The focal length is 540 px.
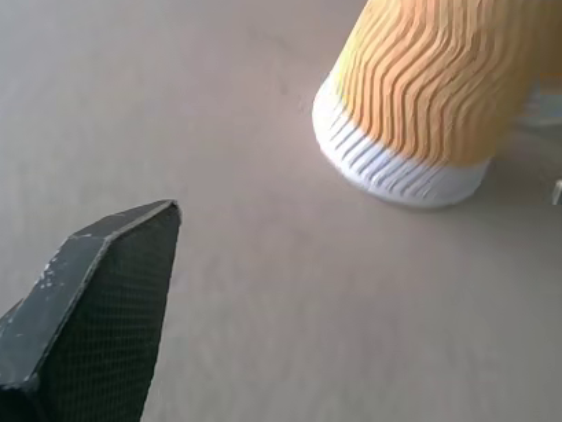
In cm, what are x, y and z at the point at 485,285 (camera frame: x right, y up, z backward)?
(6.5, -2.4, -16.9)

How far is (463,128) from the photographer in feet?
0.518

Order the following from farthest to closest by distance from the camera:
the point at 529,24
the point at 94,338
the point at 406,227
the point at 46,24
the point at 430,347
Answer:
1. the point at 46,24
2. the point at 406,227
3. the point at 430,347
4. the point at 529,24
5. the point at 94,338

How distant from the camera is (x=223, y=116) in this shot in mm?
191

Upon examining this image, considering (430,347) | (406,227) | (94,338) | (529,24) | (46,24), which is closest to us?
(94,338)

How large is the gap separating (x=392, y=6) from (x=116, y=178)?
0.096m

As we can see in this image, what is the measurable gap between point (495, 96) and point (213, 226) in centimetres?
9.0

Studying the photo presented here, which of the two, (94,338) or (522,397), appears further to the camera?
(522,397)

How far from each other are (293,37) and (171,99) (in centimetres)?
6.3

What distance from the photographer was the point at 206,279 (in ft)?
0.507

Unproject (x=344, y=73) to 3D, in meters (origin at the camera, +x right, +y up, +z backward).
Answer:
(0.021, 0.045, -0.176)

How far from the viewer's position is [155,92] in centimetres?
19.1

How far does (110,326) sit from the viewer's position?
0.240 ft

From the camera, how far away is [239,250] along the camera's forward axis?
6.37 inches

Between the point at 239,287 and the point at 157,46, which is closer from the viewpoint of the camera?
the point at 239,287

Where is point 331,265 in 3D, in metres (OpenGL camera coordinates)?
(0.016, -0.016, -0.164)

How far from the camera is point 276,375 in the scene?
142 mm

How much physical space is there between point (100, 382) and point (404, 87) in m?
0.116

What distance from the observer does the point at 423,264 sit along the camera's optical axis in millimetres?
170

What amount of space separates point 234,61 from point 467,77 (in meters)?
0.096

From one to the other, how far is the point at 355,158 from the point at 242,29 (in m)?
0.080

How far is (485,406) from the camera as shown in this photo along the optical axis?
146mm
